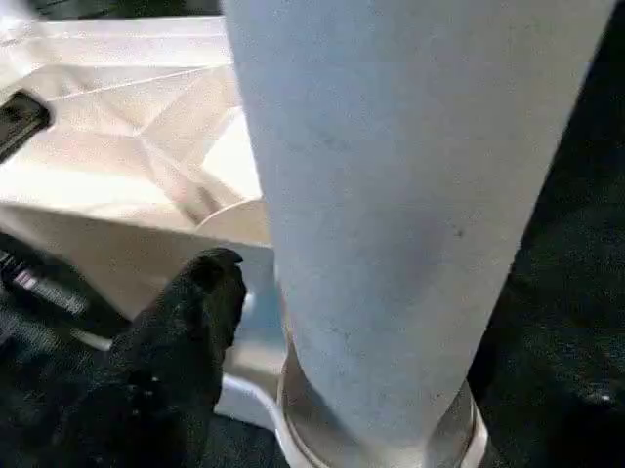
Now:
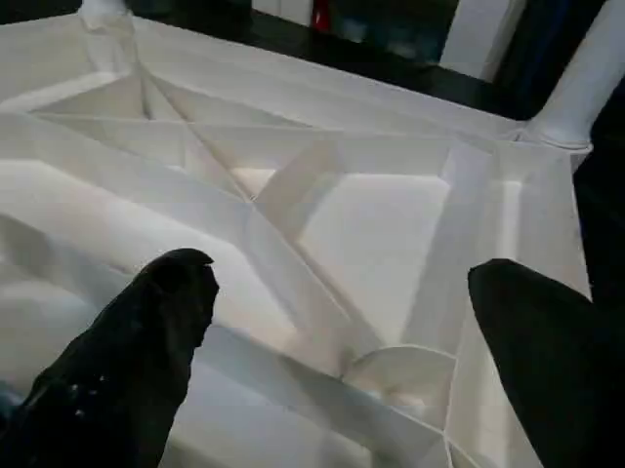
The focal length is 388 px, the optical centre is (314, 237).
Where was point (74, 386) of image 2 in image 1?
on the gripper
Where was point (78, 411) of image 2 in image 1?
on the gripper
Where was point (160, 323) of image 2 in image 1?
on the gripper
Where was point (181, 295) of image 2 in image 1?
on the gripper
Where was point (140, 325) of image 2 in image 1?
on the gripper
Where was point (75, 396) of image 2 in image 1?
on the gripper
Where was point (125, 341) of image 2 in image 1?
on the gripper
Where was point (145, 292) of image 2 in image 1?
on the gripper
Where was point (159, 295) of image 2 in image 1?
on the gripper
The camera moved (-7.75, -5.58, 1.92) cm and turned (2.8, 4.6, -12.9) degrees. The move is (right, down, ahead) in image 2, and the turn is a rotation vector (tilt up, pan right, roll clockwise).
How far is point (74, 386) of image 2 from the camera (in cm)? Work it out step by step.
Same point in image 1: it moves with the camera, so can't triangulate
Depth ≈ 5.6 cm
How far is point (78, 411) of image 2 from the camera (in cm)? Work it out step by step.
Same point in image 1: it moves with the camera, so can't triangulate
Depth ≈ 5.4 cm
